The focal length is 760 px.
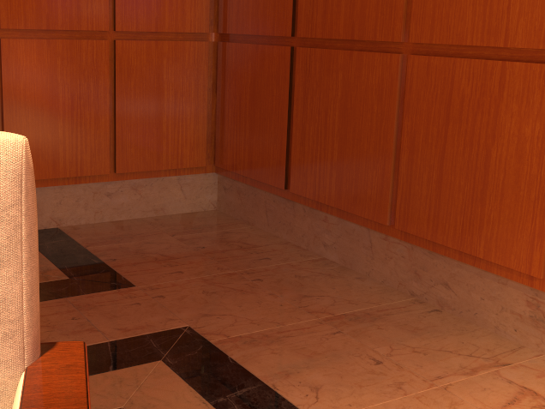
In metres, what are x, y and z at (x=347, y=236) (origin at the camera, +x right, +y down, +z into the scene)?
(0.36, 0.15, 3.74)

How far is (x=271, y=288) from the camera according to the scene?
341 cm

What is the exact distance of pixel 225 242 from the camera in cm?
409

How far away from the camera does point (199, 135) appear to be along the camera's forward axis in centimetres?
456

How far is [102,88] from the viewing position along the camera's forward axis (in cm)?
415

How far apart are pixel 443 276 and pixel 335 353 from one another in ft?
2.35

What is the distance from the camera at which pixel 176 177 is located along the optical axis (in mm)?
4585

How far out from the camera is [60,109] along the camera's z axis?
4043 mm

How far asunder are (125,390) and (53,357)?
3.77 feet

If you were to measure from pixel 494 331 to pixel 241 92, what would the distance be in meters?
2.01

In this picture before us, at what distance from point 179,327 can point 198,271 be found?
2.26 ft

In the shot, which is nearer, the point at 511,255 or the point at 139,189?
the point at 511,255

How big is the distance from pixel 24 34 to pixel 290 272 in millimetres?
1849

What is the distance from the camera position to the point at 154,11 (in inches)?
166

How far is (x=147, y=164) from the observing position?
4.41m

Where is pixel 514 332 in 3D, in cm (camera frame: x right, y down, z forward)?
(92, 48, 296)

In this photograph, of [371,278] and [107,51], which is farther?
[107,51]

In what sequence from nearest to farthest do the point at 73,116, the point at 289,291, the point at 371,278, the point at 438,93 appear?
the point at 438,93
the point at 289,291
the point at 371,278
the point at 73,116

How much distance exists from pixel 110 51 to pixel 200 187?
1.02m

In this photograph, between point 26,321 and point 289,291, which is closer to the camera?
point 26,321

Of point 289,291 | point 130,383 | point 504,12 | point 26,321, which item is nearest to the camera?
point 26,321

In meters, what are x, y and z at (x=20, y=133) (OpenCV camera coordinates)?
(-1.34, -0.38, 3.95)

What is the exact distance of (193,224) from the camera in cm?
442
